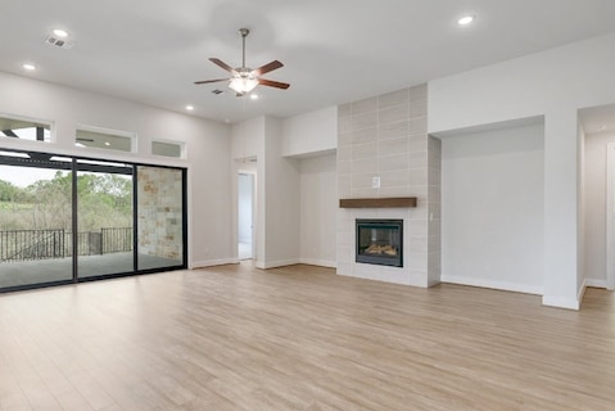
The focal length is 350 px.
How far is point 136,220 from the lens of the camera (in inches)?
258

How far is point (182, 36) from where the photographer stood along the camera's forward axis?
4.19 meters

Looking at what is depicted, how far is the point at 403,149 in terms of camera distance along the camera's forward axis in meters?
6.29

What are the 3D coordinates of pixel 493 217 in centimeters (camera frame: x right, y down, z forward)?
(301, 22, 598)

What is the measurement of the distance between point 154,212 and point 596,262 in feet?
26.2

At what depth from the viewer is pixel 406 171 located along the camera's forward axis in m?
6.26

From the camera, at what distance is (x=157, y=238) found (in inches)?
277

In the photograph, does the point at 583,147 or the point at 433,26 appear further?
the point at 583,147

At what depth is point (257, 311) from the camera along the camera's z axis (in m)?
4.27

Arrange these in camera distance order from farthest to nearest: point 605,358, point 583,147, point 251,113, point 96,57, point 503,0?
point 251,113 > point 583,147 > point 96,57 > point 503,0 > point 605,358

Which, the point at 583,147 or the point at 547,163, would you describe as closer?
the point at 547,163

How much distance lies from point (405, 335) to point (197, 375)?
2.09m

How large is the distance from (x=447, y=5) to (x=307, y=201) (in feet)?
17.2

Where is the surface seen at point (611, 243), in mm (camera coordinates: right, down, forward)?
(4740, 618, 5893)

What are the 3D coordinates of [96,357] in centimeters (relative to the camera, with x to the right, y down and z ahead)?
(-180, 130, 275)

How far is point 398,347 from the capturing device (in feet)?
10.6

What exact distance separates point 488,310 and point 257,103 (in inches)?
205

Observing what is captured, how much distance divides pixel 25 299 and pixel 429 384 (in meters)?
5.31

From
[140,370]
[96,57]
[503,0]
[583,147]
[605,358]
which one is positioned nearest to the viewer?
[140,370]

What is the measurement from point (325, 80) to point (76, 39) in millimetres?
3547

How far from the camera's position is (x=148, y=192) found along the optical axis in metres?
6.81

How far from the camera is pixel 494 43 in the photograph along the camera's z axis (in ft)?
15.5

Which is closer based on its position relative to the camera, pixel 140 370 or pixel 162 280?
pixel 140 370
